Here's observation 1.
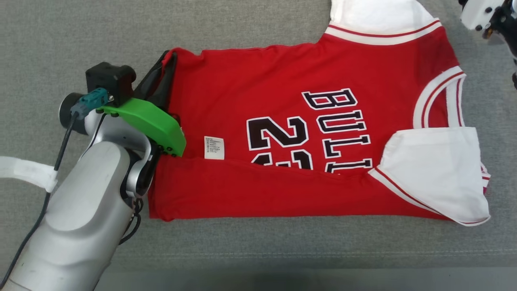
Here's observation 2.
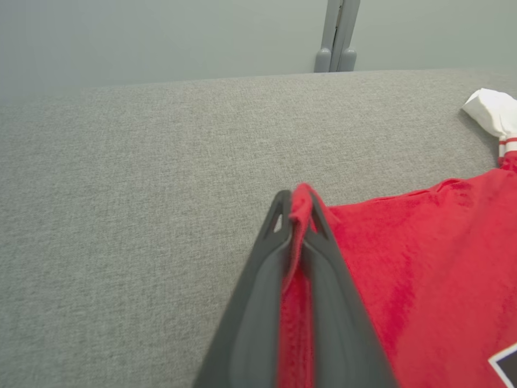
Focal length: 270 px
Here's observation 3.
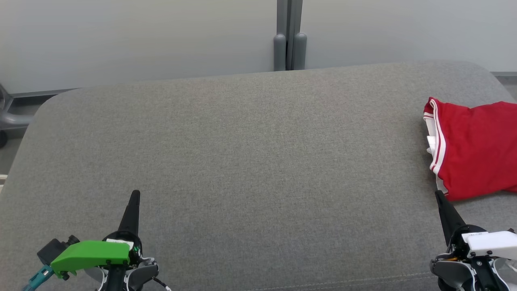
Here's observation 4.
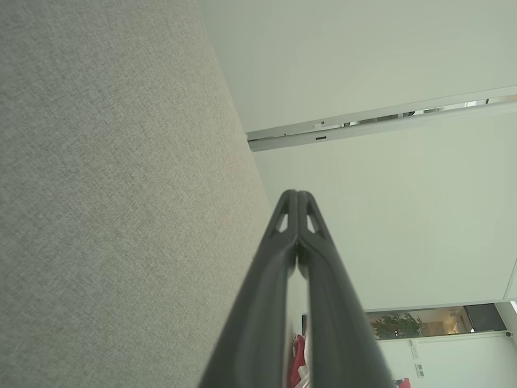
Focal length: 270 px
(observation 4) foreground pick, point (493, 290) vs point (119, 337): point (119, 337)
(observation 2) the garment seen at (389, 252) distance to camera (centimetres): 15
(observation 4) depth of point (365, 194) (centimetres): 93
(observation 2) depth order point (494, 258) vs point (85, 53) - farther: point (85, 53)
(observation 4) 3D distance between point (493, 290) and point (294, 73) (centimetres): 127
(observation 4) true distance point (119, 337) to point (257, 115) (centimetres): 75
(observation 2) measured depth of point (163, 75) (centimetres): 62
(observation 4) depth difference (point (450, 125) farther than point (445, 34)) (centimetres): 13
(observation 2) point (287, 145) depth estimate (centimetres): 21
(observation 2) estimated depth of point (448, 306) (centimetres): 13
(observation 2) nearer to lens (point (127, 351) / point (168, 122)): point (127, 351)
